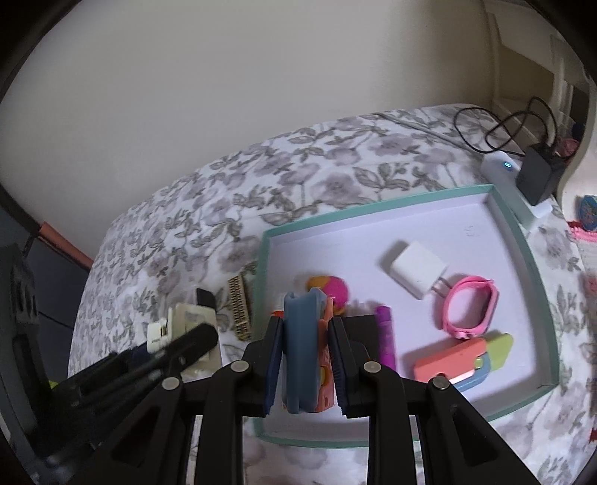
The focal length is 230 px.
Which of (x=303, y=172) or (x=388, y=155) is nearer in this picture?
(x=388, y=155)

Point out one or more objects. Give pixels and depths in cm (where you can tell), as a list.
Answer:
- purple cylinder (386, 334): 17.7 cm
- white power bank (498, 168)
- pink wristband (472, 307): 17.0 cm
- white wall charger cube (417, 274): 18.2 cm

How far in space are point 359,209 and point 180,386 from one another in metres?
0.227

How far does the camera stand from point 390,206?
9.15 inches

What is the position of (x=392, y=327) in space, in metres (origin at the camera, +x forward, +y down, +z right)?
(0.183, 0.055, 0.077)

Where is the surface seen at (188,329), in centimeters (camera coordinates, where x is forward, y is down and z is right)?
(14.0, 4.6, -7.9)

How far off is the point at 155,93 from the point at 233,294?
19.40 inches

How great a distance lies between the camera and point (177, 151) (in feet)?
1.562

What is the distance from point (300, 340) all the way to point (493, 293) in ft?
0.578

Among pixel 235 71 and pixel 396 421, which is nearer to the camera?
pixel 396 421

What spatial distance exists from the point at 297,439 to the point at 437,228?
10.00 inches

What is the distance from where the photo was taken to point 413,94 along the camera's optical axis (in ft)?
1.098

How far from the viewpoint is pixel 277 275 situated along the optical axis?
0.268 m

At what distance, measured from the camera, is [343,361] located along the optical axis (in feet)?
0.260

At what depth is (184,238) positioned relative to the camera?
37.7 centimetres

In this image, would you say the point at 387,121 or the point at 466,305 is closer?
the point at 466,305

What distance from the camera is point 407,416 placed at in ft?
0.161

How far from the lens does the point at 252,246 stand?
30.7 centimetres
